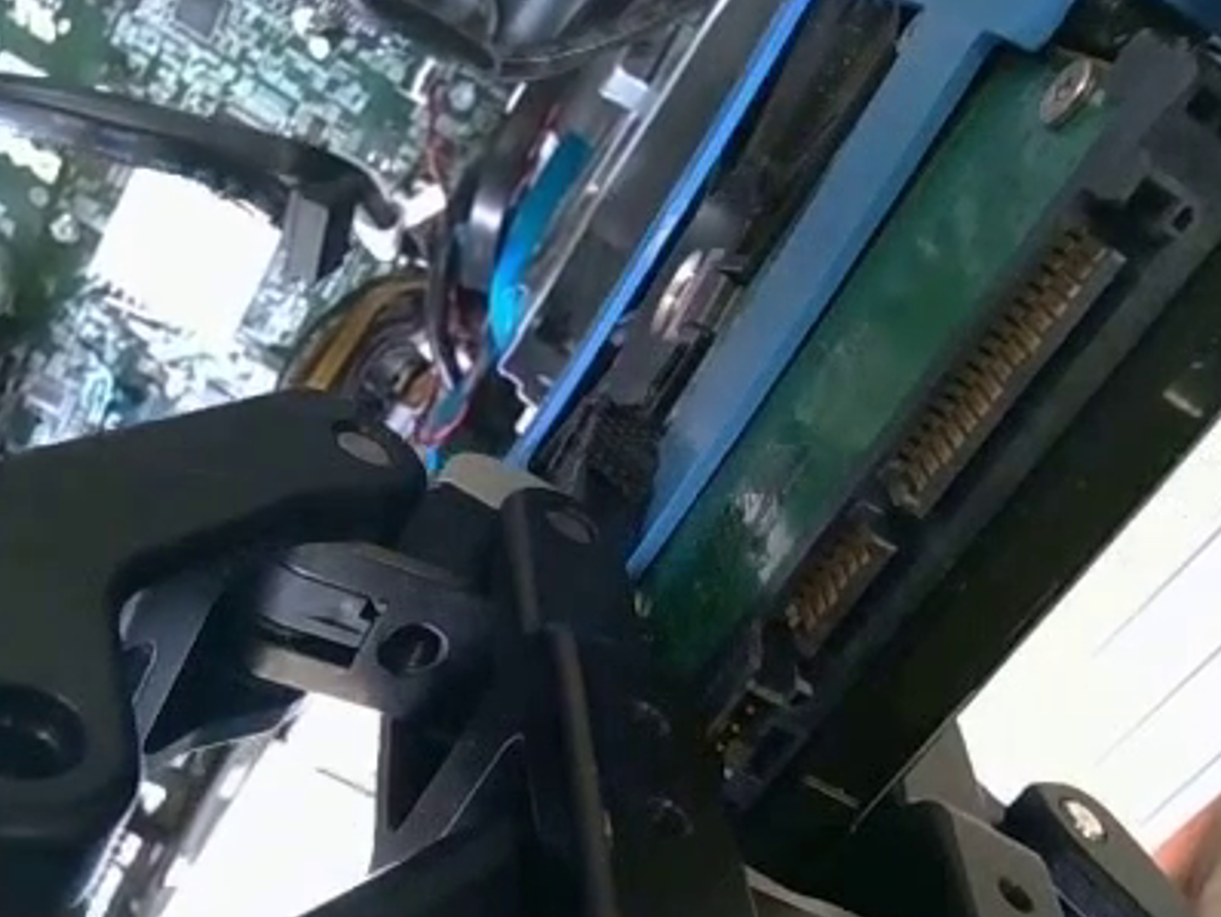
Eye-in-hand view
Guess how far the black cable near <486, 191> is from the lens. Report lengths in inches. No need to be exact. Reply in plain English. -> In camera coordinates, the black cable near <486, 191> has a depth of 10 inches.
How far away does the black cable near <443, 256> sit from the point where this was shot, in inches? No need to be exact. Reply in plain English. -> The camera sees the black cable near <443, 256> at a depth of 12 inches.
